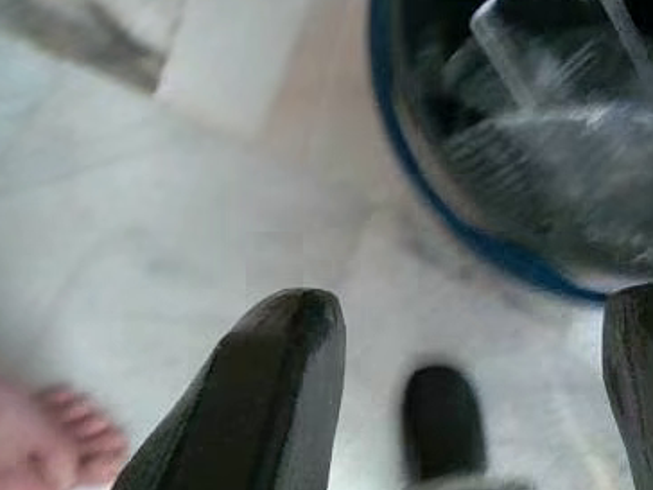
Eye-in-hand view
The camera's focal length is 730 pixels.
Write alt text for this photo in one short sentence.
Dark gripper fingers above a pale floor, near a blue-rimmed round container and a bare foot.
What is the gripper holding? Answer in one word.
Nothing
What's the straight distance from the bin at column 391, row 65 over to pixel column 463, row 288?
276 millimetres.
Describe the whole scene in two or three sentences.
The camera looks down at a pale, marbled floor, with two dark gripper fingers reaching in from the bottom. At the upper right is a round container with a blue rim and a dark, shiny interior. Part of a bare foot is at the lower left, and a blurry dark rounded shape lies between the gripper fingers.
